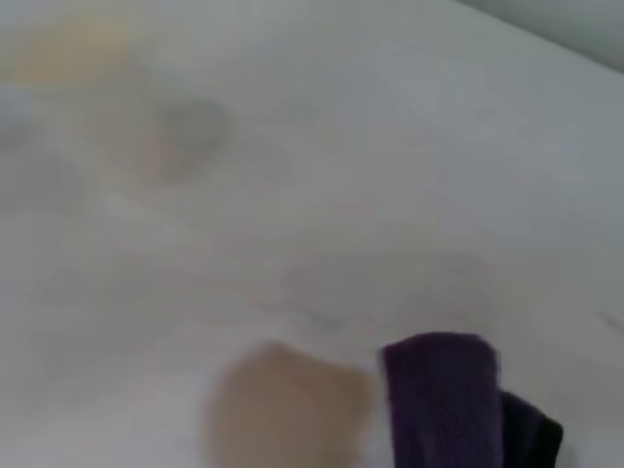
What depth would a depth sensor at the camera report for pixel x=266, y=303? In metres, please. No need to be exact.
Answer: 0.28 m
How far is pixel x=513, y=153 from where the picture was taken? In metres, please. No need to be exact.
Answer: 0.33 m
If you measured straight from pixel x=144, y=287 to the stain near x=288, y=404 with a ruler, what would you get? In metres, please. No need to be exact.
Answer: 0.10 m
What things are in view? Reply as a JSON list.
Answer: ["pale surface", "blurry tan patch", "dark purple gripper finger", "black gripper part", "blurry yellowish patch"]
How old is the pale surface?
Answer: Can't tell from a photo.
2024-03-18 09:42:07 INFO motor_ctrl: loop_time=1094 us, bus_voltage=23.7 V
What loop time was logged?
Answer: 1094 us
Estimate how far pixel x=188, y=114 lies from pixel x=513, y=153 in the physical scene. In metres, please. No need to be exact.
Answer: 0.20 m
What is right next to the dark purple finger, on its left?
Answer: A blurry tan patch.
